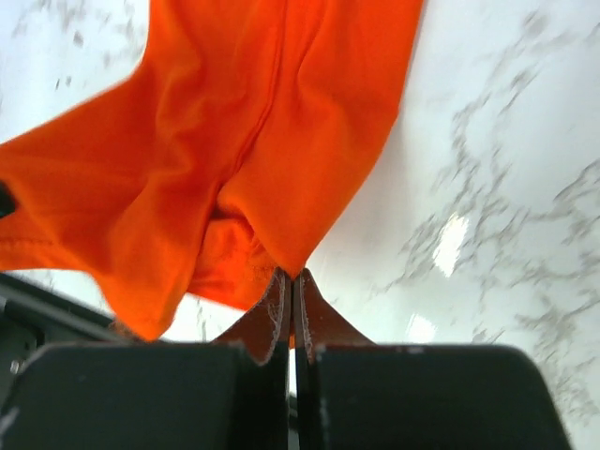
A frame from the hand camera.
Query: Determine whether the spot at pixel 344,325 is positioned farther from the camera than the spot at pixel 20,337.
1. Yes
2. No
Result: 2
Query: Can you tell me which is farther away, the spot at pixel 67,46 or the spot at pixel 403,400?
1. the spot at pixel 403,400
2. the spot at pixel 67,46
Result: 2
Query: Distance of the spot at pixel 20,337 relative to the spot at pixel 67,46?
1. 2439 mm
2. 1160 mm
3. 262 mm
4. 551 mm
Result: 3
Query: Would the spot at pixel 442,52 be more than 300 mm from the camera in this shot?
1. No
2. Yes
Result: 1
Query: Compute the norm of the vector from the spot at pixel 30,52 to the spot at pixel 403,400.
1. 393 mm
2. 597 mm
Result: 1
